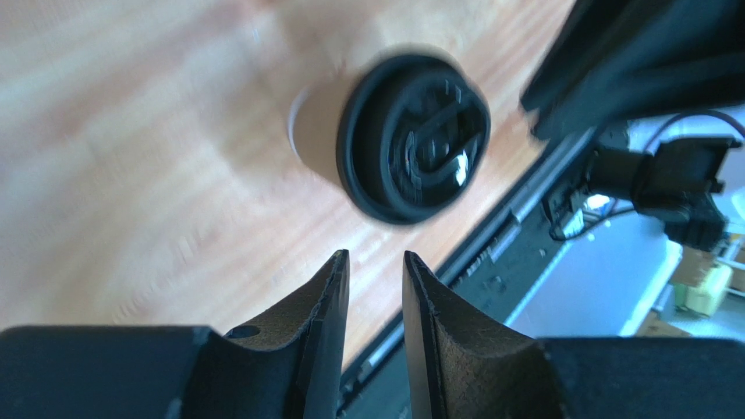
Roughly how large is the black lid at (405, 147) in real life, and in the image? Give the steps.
True span ~ 8.0 cm
Edge pixels: (371, 216), (447, 63)
Apparent span = sqrt((447 - 371)**2 + (216 - 63)**2) = 171 px
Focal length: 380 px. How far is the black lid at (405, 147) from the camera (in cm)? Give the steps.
Distance from the camera = focal length * true span / apparent span = 380 * 8.0 / 171 = 17.8 cm
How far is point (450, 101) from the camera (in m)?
0.173
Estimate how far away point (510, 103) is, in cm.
37.2
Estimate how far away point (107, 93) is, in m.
0.184
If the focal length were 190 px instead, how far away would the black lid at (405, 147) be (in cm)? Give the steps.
Distance from the camera = focal length * true span / apparent span = 190 * 8.0 / 171 = 8.9 cm
